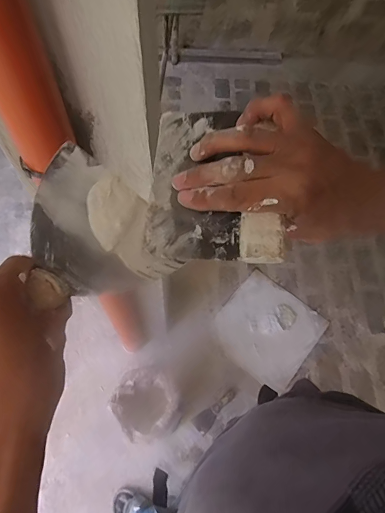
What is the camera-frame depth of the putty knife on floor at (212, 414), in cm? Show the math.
Opposite edges: (235, 390), (196, 429)
True span parallel to the image plane ≈ 21.4 cm
Span in pixels = √((235 - 196)² + (429 - 390)²) = 55 px
Focal length ≈ 360 px
Distance from the camera = focal length · true span / span in pixels = 360 · 21.4 / 55 = 140.1 cm
